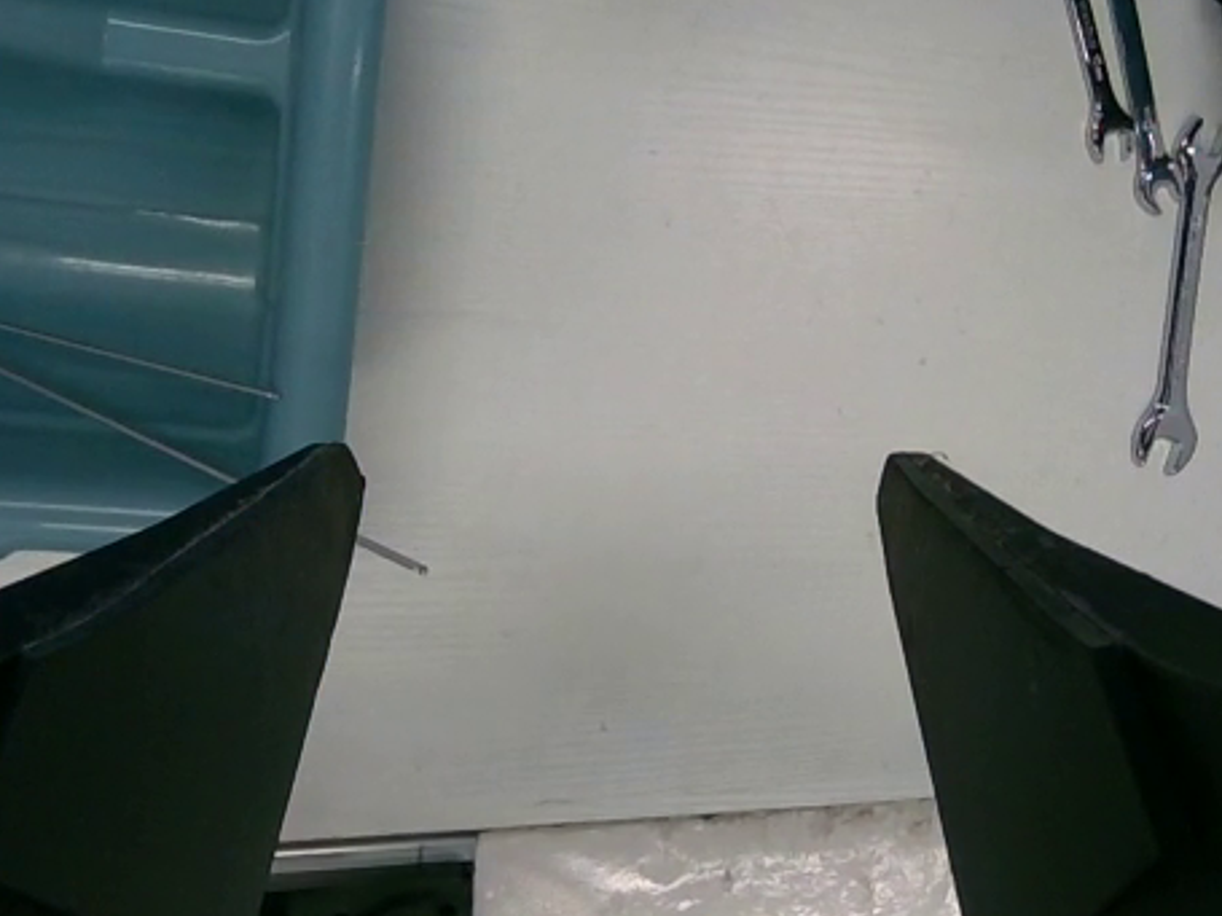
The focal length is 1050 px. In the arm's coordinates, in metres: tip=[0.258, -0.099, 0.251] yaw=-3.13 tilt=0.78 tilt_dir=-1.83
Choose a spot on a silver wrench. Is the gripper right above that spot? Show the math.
Silver wrench: at (1166, 420)
Going straight down, the gripper lands at: (475, 310)
Offset right in the picture ~ 0.290 m
Offset up in the picture ~ -0.052 m
Picture right, in the arm's axes = (cos(yaw), sin(yaw)) = (cos(-3.13), sin(-3.13)) = (-1.000, -0.012)
Picture up, in the arm's axes = (-sin(yaw), cos(yaw)) = (0.012, -1.000)
Move = offset right * picture right + offset up * picture up = 0.290 * (-1.000, -0.012) + (-0.052) * (0.012, -1.000) = (-0.291, 0.049) m
Goal = tip + move = (0.258, -0.099) + (-0.291, 0.049) = (-0.033, -0.050) m
Length of the move = sqrt((-0.291)**2 + 0.049**2) = 0.295 m
Lined up (within 0.02 m)? 0.295 >= 0.02, so no
